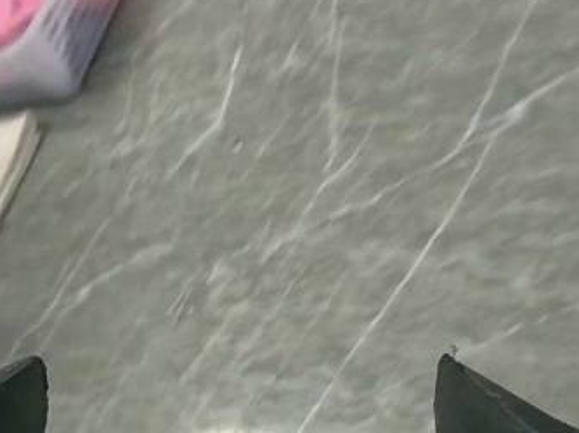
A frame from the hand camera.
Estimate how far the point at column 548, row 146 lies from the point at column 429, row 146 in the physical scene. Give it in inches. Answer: From the point at column 429, row 146 to the point at column 548, row 146 it is 3.3 inches.
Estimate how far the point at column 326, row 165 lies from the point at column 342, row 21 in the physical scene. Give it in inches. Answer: From the point at column 342, row 21 to the point at column 326, row 165 it is 6.3 inches.
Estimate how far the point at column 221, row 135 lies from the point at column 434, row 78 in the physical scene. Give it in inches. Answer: From the point at column 434, row 78 to the point at column 221, row 135 it is 7.6 inches.
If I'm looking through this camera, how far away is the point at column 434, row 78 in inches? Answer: From the lens, the point at column 434, row 78 is about 21.8 inches away.
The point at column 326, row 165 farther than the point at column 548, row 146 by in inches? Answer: Taking the point at column 548, row 146 as the reference, the point at column 326, row 165 is farther away by 2.9 inches.
